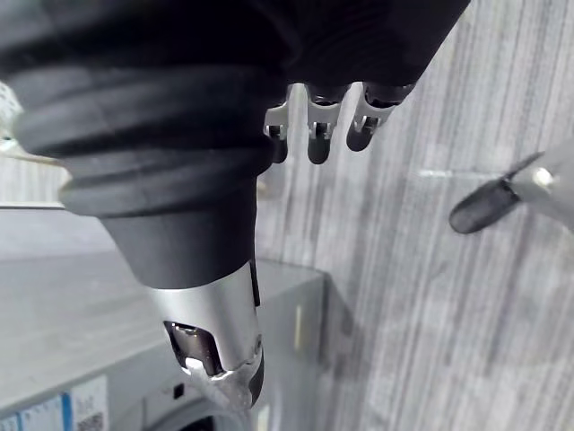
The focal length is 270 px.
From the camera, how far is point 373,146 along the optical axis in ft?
1.998

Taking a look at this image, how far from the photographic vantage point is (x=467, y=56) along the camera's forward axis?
514mm

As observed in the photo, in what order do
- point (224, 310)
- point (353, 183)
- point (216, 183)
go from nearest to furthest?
point (216, 183) → point (224, 310) → point (353, 183)

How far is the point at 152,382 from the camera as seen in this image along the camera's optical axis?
30.1 centimetres

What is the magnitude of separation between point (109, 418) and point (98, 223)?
58.5 centimetres

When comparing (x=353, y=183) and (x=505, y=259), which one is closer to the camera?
(x=505, y=259)

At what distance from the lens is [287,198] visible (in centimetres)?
72.1

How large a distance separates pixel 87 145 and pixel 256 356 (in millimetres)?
93

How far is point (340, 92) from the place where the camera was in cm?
11.4

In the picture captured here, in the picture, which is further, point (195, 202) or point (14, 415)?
point (14, 415)

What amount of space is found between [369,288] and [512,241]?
0.914 feet

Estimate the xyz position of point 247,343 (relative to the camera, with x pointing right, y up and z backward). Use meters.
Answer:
(-0.012, -0.043, -0.100)

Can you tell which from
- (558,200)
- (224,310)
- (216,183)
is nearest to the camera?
(216,183)

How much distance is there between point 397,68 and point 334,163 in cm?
58.2

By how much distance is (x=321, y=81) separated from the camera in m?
0.092

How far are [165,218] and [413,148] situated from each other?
2.006ft

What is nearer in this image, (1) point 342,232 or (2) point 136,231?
(2) point 136,231

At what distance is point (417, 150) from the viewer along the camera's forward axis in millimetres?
565

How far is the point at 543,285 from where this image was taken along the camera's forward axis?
1.546ft

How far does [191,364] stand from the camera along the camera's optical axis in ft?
0.303

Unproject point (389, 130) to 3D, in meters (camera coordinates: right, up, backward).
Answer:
(0.236, 0.208, -0.590)

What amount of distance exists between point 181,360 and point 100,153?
2.83 inches

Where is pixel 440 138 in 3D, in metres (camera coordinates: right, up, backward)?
(0.320, 0.175, -0.543)
